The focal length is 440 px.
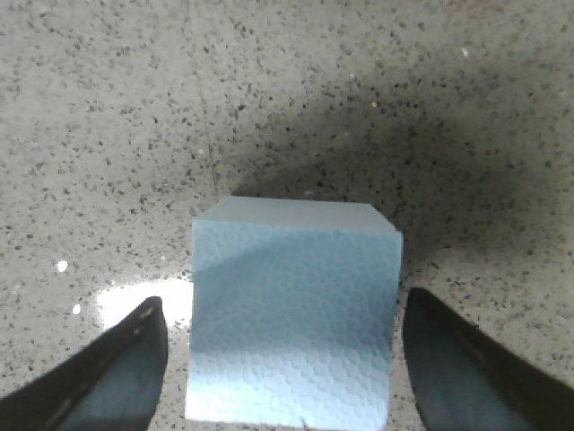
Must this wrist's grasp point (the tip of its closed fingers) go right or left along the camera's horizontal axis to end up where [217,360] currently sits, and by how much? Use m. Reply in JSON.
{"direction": "left", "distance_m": 0.023}

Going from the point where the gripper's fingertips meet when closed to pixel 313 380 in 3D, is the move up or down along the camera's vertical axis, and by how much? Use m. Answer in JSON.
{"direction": "down", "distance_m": 0.020}

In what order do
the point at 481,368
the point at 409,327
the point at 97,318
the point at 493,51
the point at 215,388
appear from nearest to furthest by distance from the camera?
1. the point at 481,368
2. the point at 409,327
3. the point at 215,388
4. the point at 493,51
5. the point at 97,318

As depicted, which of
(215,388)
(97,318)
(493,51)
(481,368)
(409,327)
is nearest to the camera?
(481,368)

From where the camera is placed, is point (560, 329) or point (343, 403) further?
point (560, 329)

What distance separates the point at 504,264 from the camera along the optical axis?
18.6 centimetres

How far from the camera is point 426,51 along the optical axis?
0.585 ft

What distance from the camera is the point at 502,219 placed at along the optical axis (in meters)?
0.18

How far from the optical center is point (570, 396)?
0.226ft

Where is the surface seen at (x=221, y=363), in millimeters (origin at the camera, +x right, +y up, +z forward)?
(-19, -47, 132)

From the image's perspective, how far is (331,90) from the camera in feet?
0.60

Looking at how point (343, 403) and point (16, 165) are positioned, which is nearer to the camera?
point (343, 403)

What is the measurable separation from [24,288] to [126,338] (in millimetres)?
136

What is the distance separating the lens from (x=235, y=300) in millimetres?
130

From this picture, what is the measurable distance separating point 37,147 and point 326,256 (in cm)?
13.9

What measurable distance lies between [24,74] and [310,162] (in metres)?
0.13

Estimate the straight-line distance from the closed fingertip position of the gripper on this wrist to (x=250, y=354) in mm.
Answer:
23

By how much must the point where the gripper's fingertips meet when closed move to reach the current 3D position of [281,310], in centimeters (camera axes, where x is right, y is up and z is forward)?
(-0.4, 0.1, 1.3)

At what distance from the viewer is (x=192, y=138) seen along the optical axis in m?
0.19

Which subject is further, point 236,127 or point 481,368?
point 236,127

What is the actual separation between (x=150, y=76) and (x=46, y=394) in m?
0.14

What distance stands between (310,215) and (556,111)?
0.367 ft

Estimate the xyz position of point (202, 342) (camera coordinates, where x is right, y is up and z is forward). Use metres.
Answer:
(-0.024, -0.041, 0.132)

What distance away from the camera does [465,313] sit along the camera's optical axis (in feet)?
0.62

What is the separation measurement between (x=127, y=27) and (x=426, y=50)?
0.400ft

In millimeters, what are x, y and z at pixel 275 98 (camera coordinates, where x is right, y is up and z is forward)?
(-4, 44, 183)

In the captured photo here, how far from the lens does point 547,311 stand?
18.7 centimetres
